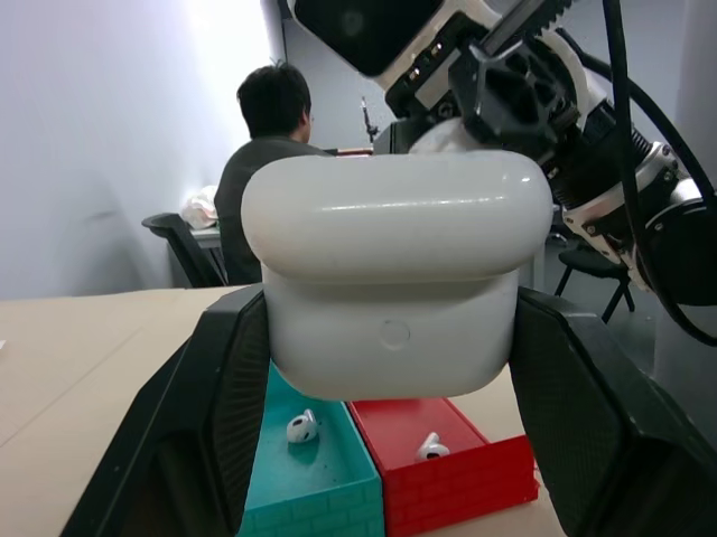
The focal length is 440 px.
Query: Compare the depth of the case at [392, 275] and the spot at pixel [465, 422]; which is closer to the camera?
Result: The case at [392, 275] is closer to the camera.
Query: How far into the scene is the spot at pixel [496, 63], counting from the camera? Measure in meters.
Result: Depth: 0.133 m.
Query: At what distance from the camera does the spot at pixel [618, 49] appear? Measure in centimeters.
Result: Its depth is about 13.4 cm.
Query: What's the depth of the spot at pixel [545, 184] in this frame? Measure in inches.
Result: Close to 3.2 in.
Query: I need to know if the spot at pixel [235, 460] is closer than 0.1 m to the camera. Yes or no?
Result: Yes.
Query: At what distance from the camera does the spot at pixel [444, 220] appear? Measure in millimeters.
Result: Approximately 74 mm.
